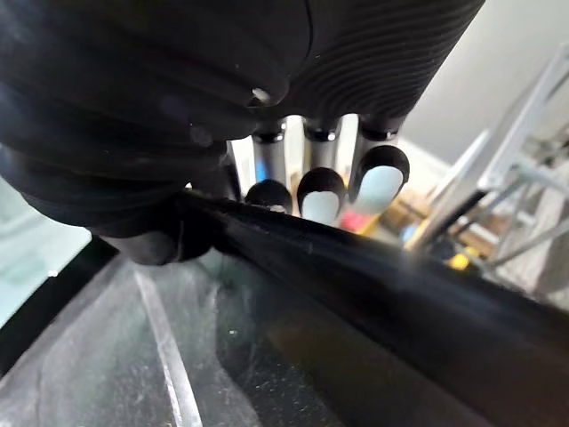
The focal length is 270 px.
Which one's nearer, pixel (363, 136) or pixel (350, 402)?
pixel (350, 402)
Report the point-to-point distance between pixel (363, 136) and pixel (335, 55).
~0.055 m
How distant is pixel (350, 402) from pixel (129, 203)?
~0.084 m
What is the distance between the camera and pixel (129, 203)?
~0.073 m
